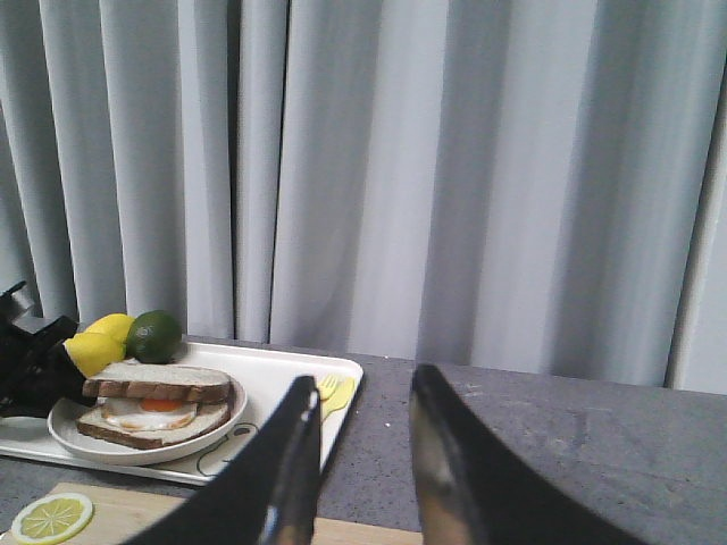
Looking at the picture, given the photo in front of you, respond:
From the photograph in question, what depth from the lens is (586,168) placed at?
693 mm

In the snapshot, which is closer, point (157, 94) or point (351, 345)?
point (157, 94)

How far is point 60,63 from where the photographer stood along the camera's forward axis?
0.769 metres

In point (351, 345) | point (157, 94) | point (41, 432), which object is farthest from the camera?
point (351, 345)

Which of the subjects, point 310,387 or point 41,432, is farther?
point 41,432

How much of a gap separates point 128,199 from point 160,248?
88 mm

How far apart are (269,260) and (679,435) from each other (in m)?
0.547

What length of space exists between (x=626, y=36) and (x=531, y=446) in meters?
0.478

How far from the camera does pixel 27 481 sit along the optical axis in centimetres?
52.4

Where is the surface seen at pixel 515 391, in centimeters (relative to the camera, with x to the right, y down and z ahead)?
(19.7, 16.7, 71.2)

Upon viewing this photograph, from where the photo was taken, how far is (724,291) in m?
0.676

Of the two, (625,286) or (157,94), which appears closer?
(625,286)

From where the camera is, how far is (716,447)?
60.2 centimetres

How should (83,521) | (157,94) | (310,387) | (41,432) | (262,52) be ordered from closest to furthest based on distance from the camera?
(310,387) < (83,521) < (41,432) < (262,52) < (157,94)

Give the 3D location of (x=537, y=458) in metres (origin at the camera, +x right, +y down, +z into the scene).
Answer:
(0.184, 0.205, 0.582)

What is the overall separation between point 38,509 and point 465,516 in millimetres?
514

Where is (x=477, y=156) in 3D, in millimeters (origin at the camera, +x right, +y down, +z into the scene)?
(154, -135, 733)

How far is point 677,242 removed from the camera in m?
0.687

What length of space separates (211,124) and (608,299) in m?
0.574

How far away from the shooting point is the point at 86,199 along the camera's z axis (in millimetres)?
840

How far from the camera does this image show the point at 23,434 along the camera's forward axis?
59.0cm

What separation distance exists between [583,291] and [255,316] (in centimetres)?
45.7

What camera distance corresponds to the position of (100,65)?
78.7 cm
